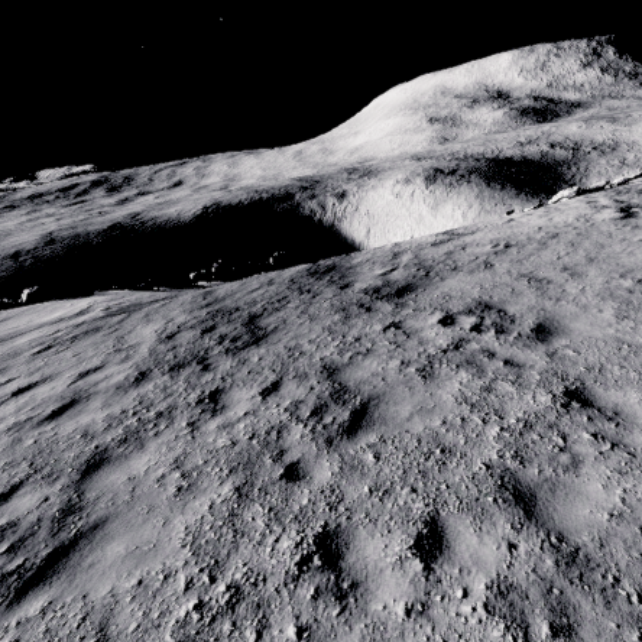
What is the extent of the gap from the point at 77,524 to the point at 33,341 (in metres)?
9.22

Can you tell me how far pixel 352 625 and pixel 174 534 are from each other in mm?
2337

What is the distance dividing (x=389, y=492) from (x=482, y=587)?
4.73 ft

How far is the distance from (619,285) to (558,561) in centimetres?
787

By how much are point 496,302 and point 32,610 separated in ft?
30.8

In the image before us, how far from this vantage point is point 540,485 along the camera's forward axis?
5.34 meters

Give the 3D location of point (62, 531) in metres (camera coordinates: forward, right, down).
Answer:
(5.90, -3.13, 2.51)

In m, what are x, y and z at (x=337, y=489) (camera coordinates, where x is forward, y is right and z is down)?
(5.79, 0.20, 1.98)

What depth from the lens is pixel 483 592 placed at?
4331mm

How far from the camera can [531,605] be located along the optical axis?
4161 mm

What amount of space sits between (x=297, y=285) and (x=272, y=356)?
16.8 feet

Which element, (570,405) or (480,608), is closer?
(480,608)

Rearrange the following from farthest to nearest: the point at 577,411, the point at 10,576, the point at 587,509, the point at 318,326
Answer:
the point at 318,326, the point at 577,411, the point at 10,576, the point at 587,509

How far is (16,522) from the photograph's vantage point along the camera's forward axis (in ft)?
20.3

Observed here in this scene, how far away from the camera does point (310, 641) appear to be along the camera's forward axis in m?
4.19

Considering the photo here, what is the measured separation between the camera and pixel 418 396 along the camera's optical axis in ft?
24.2

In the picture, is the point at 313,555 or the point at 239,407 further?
the point at 239,407

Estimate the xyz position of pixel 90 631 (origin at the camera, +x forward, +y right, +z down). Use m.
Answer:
(4.59, -2.13, 2.82)

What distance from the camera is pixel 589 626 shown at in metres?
3.93

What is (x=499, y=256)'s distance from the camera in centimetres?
1384

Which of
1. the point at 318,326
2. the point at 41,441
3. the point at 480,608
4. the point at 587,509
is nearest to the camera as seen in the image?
the point at 480,608

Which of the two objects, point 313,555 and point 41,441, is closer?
point 313,555

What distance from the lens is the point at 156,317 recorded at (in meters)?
13.7
